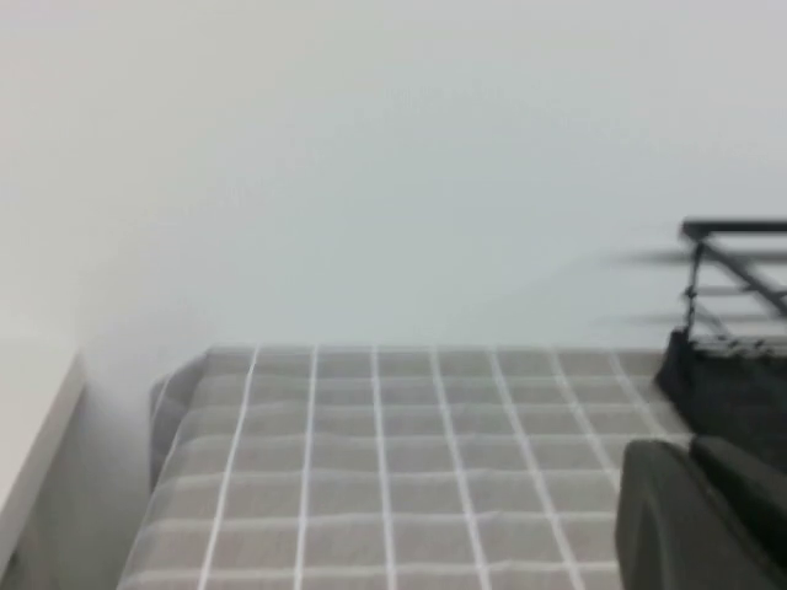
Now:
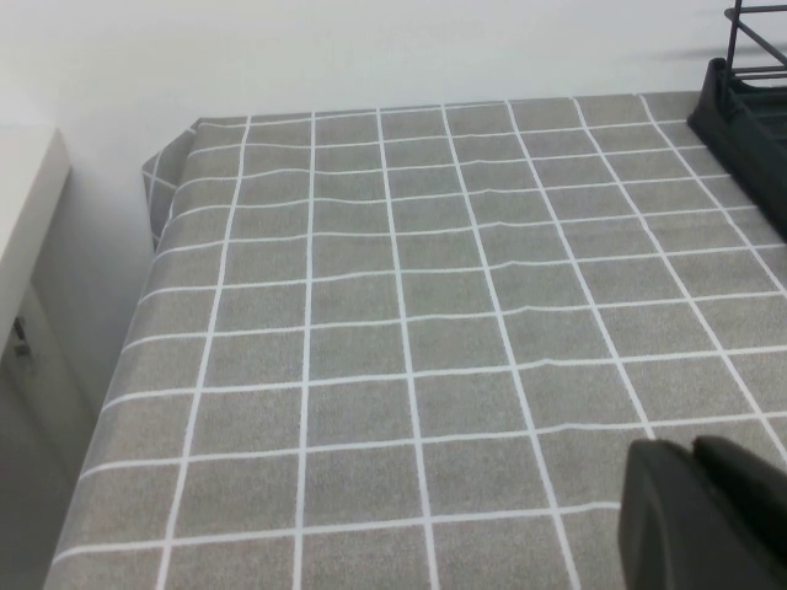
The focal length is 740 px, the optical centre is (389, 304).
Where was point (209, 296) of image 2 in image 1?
[207, 531]
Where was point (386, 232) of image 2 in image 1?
[378, 472]
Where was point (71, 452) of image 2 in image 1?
out of view
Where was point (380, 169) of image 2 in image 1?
[374, 407]
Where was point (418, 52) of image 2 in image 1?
[414, 302]
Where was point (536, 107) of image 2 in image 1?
[518, 355]
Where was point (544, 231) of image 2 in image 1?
[524, 481]
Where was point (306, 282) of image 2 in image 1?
[301, 520]
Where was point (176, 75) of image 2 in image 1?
[196, 309]
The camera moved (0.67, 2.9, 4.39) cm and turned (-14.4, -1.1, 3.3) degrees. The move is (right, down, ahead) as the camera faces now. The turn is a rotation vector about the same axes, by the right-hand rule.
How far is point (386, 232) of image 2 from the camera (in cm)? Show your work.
In image 1: (378, 472)
Lens distortion: small
Corrected for the turn = (378, 472) rotated by (14.4, 1.1, -3.3) degrees = (397, 283)
Disparity in y = 283 - 232 = 51 px
Pixels from centre = 283 - 304 = -21 px
Depth = (focal length · move down - pixels from centre · move ahead) / disparity = (740 · 2.9 - (-21) · 4.39) / 51 = (2146 - (-92.19)) / 51 = 2238.19 / 51 = 43.9 cm
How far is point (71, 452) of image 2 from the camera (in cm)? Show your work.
In image 1: out of view, so can't triangulate
Depth by eye ≈ 65.9 cm
